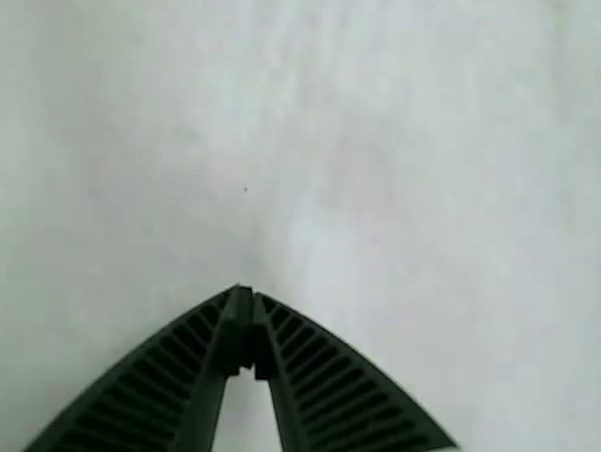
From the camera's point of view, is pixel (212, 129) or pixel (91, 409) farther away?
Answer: pixel (212, 129)
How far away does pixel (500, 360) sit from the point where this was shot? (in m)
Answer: 0.135 m
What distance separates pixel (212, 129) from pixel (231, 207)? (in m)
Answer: 0.022 m
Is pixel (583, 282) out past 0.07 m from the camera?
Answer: yep
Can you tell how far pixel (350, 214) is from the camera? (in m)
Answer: 0.143 m
